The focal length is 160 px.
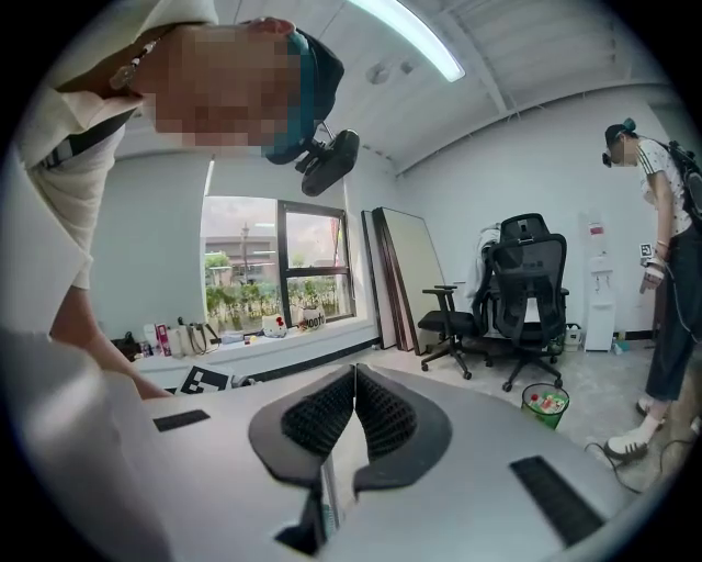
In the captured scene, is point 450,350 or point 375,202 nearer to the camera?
point 450,350

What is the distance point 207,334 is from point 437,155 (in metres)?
3.997

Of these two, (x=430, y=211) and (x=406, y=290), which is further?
(x=430, y=211)

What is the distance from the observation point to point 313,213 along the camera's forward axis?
2.186 m

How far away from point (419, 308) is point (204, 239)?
8.807 ft

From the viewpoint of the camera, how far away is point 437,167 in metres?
2.181

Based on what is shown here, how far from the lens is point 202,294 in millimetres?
1340

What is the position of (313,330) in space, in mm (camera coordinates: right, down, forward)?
(-441, 572, 1817)

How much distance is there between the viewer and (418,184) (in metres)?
2.491

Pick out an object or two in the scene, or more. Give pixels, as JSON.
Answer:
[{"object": "bin", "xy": [546, 401]}]

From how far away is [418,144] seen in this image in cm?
216.2

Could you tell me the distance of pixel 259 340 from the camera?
1567mm

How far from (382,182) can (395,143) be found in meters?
0.698

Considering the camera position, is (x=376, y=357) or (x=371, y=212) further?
(x=371, y=212)

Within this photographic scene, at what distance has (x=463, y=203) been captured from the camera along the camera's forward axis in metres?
1.969

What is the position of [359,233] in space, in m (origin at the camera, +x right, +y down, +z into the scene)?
(0.103, -0.658, 2.222)

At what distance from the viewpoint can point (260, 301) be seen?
1.813m

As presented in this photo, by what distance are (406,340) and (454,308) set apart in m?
0.693
